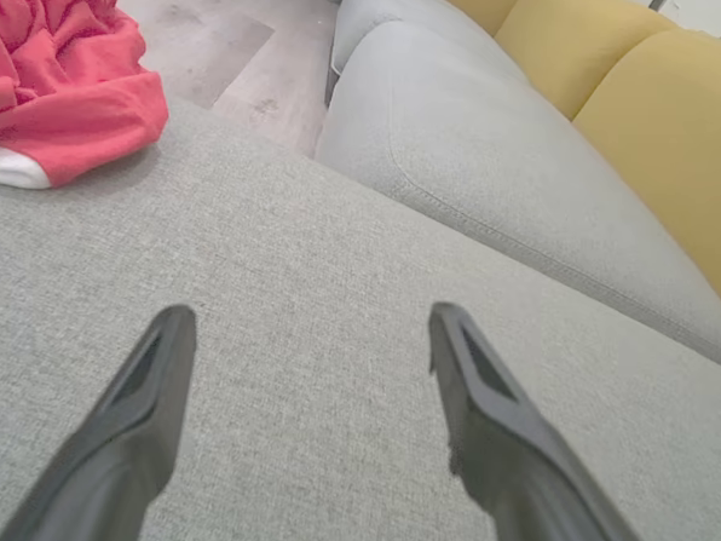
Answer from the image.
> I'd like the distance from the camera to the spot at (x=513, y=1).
approx. 267.5 cm
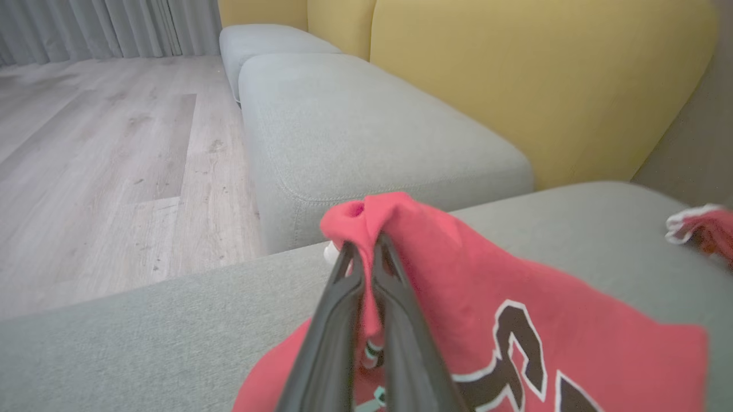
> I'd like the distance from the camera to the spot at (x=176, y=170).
approx. 107.0 cm
